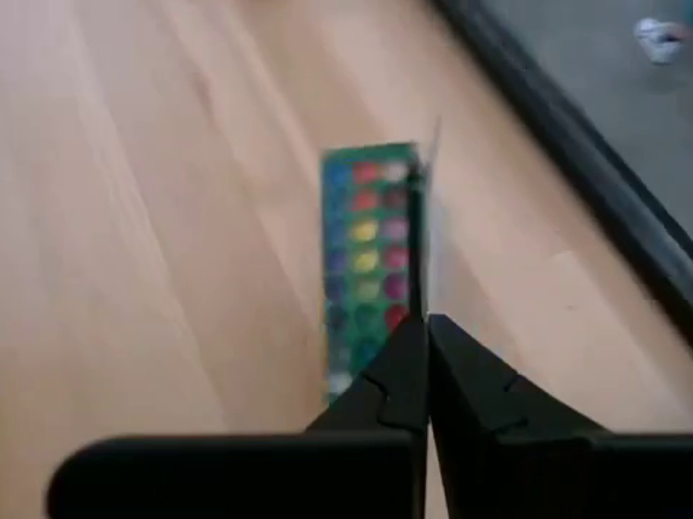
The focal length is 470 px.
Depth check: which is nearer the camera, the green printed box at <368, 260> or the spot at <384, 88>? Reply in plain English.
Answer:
The green printed box at <368, 260> is nearer.
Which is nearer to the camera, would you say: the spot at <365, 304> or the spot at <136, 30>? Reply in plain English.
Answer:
Going with the spot at <365, 304>.
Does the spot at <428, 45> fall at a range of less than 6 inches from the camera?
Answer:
no
